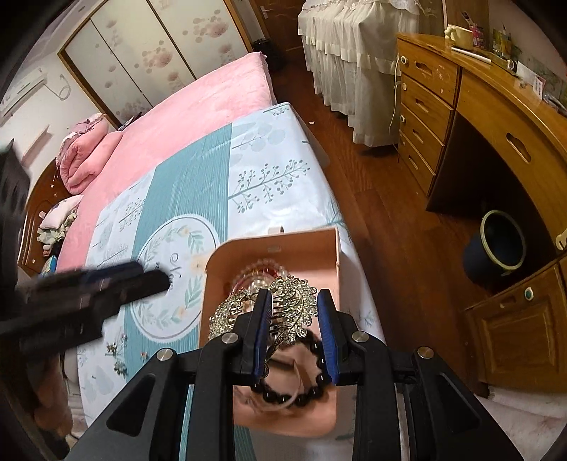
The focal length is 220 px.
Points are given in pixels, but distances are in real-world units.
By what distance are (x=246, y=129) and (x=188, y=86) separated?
1.675 m

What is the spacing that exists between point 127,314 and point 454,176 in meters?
1.091

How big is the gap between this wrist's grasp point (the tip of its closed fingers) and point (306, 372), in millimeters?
97

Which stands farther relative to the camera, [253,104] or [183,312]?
[253,104]

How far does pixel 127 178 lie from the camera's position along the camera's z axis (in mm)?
813

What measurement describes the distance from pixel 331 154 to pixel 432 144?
663mm

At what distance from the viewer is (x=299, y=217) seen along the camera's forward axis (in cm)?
26.1

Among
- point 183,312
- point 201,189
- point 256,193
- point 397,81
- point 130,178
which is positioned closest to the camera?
point 183,312

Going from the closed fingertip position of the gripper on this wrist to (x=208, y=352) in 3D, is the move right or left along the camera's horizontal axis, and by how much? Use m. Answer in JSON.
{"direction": "left", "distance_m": 0.033}

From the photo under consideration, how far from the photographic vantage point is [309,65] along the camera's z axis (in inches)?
66.43

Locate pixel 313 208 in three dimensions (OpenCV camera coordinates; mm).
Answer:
(25, -44, 262)

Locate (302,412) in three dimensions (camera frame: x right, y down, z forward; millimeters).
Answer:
(9, 160, 162)

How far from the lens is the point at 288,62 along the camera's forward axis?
7.275 ft

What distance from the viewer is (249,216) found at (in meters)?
0.283

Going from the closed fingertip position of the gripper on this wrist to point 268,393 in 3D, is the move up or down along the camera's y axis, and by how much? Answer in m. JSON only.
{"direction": "down", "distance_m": 0.104}

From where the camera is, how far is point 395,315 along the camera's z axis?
75.2cm

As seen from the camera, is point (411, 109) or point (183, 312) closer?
point (183, 312)

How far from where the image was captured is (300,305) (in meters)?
0.129

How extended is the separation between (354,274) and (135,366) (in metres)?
0.343

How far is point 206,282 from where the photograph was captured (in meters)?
0.201

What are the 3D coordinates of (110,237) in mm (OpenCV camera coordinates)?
(-452, -18, 399)

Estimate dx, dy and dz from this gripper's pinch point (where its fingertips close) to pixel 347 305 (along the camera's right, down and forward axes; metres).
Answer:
(0.052, 0.022, 0.072)

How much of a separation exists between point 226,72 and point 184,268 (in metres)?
1.603

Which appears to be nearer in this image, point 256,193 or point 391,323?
point 256,193

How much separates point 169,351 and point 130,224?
0.453 meters

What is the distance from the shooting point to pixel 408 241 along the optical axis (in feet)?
2.841

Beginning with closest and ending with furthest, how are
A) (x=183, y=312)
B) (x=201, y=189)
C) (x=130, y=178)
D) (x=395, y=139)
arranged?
1. (x=183, y=312)
2. (x=201, y=189)
3. (x=130, y=178)
4. (x=395, y=139)
